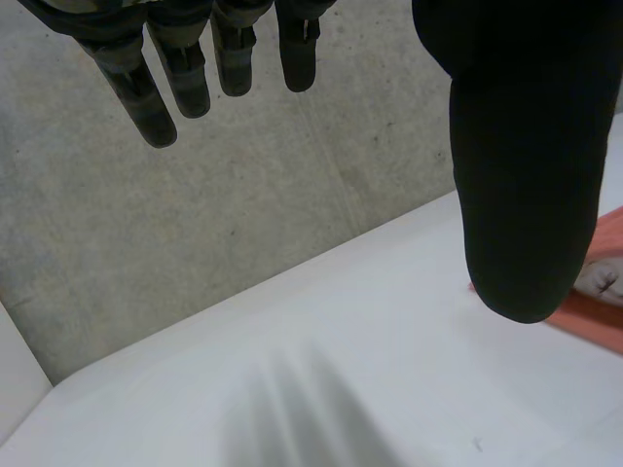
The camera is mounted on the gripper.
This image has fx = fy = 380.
Along the camera's viewing axis, the spot at pixel (x=153, y=347) is 21.9 inches out.
In camera coordinates, the spot at pixel (x=263, y=33) has a depth of 25.1 inches.
Measured from the camera, the farther of the spot at pixel (x=381, y=192) and the spot at pixel (x=387, y=294) is the spot at pixel (x=381, y=192).
The z-distance from the camera to the spot at pixel (x=315, y=241) is 27.4 inches.
The spot at pixel (x=453, y=416) lies at roughly 8.0 inches from the camera.
